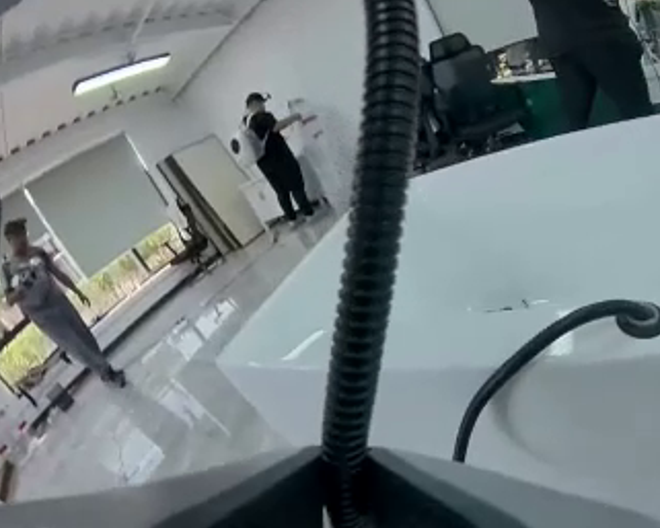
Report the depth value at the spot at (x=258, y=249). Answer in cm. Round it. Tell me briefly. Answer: The spot at (x=258, y=249) is at a depth of 396 cm.
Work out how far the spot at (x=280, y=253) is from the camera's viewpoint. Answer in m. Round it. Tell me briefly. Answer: The depth of the spot at (x=280, y=253) is 3.27 m.
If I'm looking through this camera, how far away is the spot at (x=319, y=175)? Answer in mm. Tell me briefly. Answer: The depth of the spot at (x=319, y=175) is 3776 mm.
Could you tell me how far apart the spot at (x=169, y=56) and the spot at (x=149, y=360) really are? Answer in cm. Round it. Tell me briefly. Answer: Measured point to point, the spot at (x=169, y=56) and the spot at (x=149, y=360) are 329 cm apart.
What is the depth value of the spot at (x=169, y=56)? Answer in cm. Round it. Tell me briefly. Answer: The camera is separated from the spot at (x=169, y=56) by 302 cm.
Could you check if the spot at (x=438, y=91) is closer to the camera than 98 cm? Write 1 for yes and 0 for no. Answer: 0
